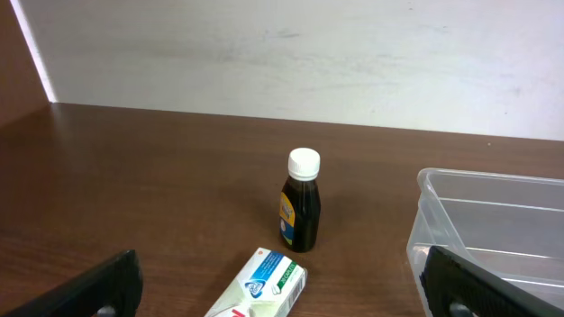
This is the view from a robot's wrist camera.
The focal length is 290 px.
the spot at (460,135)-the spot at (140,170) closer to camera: The spot at (140,170)
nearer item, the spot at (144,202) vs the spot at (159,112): The spot at (144,202)
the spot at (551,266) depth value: 0.314 m
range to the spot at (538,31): 0.507 m
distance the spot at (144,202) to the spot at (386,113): 0.480 m
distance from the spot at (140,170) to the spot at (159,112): 0.247 m
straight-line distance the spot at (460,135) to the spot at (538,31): 0.215 m
